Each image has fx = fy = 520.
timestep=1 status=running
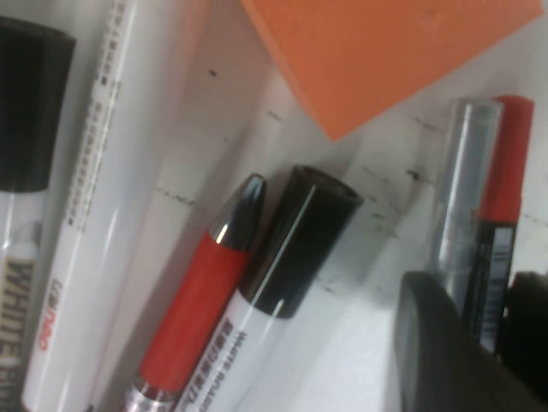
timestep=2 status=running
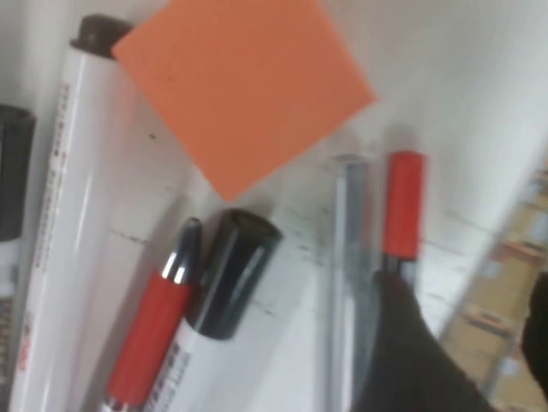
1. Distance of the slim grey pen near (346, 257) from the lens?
5.5 inches
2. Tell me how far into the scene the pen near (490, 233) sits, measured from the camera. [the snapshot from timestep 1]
4.2 inches
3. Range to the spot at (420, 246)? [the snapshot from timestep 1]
4.9 inches
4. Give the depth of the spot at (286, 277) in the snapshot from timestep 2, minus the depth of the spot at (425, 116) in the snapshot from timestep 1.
1.2 inches
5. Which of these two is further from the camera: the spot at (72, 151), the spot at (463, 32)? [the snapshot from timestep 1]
The spot at (72, 151)
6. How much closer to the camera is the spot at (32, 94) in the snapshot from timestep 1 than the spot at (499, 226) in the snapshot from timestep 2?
1.7 inches
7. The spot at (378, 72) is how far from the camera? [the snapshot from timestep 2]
5.1 inches
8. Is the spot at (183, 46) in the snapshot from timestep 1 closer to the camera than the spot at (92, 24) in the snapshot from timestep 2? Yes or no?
Yes
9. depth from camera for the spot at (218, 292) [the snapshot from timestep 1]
4.6 inches
